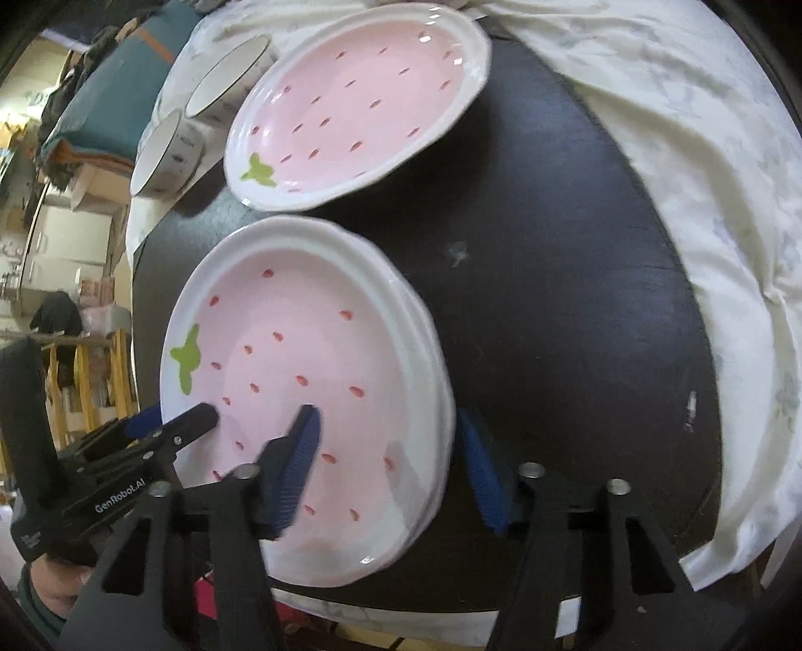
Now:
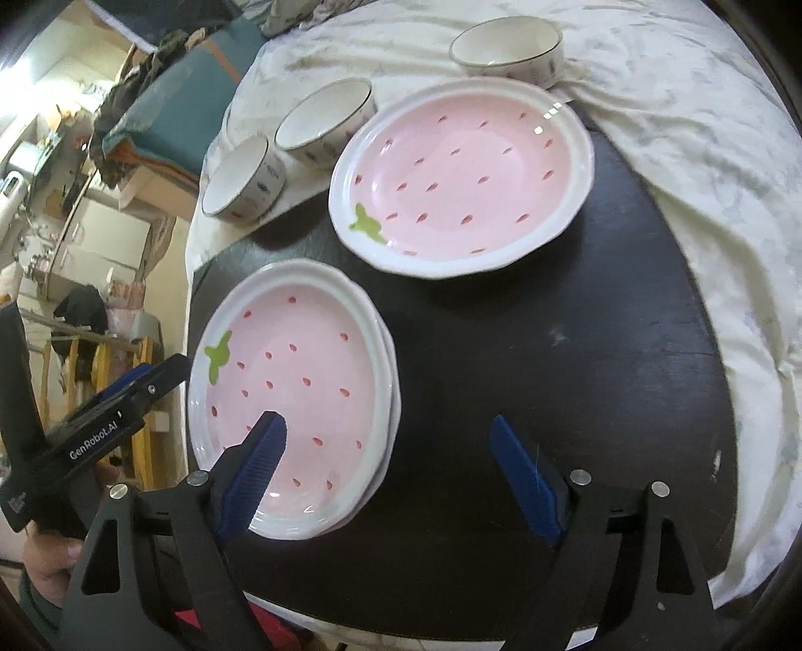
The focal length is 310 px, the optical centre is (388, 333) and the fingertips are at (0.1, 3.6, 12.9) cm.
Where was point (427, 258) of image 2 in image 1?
[310, 191]
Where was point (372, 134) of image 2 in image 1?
[269, 85]
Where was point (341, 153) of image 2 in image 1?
[239, 109]
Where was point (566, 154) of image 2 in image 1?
[462, 60]
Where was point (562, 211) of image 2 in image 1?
[448, 114]
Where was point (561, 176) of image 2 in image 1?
[457, 83]
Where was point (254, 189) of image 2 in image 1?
[169, 161]
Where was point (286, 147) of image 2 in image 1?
[191, 115]
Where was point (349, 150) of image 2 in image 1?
[246, 104]
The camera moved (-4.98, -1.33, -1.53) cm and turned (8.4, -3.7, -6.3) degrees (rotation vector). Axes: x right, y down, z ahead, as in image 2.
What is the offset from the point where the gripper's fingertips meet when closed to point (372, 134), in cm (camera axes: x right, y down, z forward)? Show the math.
Same point in image 1: (269, 85)
Lens distortion: too large to triangulate
Estimated depth ≈ 22.8 cm
Right of the camera ≈ -1.4 cm
Down from the camera ≈ -17.2 cm
From the fingertips = (right, down, depth) − fingertips = (-1.4, -17.2, 22.8) − (0.1, 3.6, 12.9) = (-1.5, -20.8, 9.9) cm
Is that point where the fingertips would close? no
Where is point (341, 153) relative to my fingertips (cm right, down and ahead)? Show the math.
Same point in image 1: (239, 109)
Lens distortion: too large to triangulate
Estimated depth ≈ 24.7 cm
Right of the camera ≈ -4.3 cm
Down from the camera ≈ -16.5 cm
From the fingertips = (right, down, depth) − fingertips = (-4.3, -16.5, 24.7) − (0.1, 3.6, 12.9) = (-4.4, -20.1, 11.8) cm
Is that point where the fingertips would close? no
